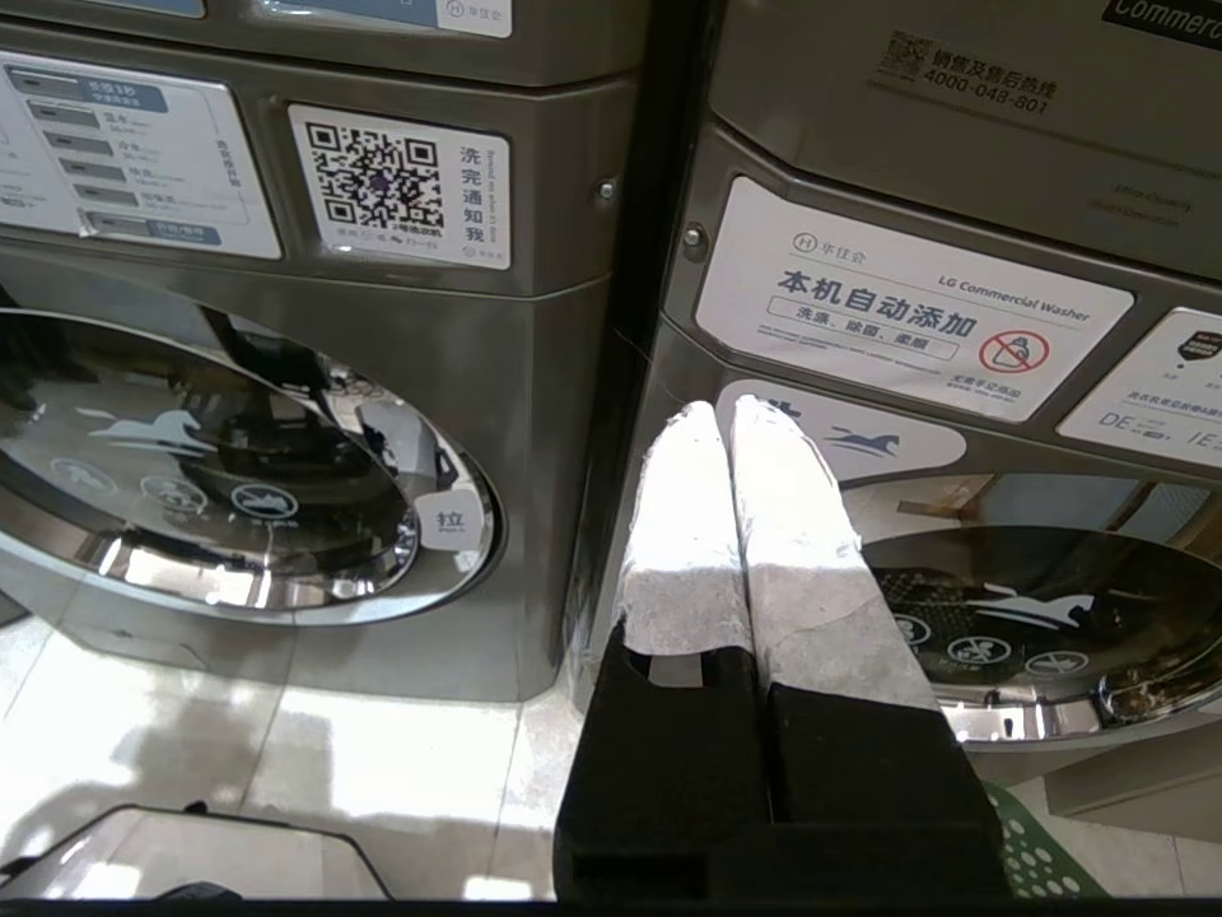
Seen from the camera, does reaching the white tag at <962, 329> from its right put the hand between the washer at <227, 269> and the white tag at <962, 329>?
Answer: No.
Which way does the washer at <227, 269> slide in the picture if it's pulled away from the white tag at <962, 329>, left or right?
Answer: Left.
